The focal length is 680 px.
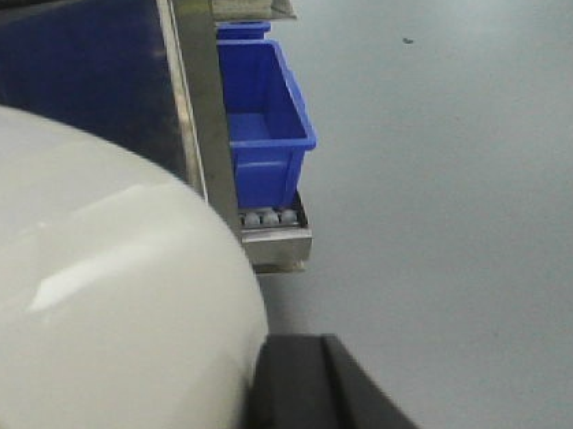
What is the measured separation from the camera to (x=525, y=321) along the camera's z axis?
1408 millimetres

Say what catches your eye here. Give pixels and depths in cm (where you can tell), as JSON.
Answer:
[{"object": "small blue crate", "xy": [261, 123], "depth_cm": 144.4}, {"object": "steel post", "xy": [194, 62]}, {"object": "roller rail", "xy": [271, 228], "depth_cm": 121.8}]

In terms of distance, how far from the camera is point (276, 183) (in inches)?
47.28

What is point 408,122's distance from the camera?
185.1 cm

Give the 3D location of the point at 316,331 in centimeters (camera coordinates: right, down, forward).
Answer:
(5.3, 21.0, 122.8)

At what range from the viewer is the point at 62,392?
72 millimetres

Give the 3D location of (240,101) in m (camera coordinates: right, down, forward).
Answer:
(-0.099, -0.243, 1.449)

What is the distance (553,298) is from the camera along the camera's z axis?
1.451m

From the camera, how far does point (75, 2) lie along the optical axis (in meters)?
0.694

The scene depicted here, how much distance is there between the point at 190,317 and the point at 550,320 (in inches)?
56.47

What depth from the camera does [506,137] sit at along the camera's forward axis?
1.821 meters

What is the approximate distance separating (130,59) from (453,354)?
3.157ft

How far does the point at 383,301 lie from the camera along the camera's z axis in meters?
1.433

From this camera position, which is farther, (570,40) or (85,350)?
(570,40)

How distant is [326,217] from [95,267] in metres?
1.509

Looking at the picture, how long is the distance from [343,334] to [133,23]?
2.619ft

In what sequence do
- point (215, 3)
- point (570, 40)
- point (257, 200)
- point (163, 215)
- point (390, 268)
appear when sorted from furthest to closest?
1. point (570, 40)
2. point (390, 268)
3. point (257, 200)
4. point (215, 3)
5. point (163, 215)

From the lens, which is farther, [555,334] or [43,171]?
[555,334]
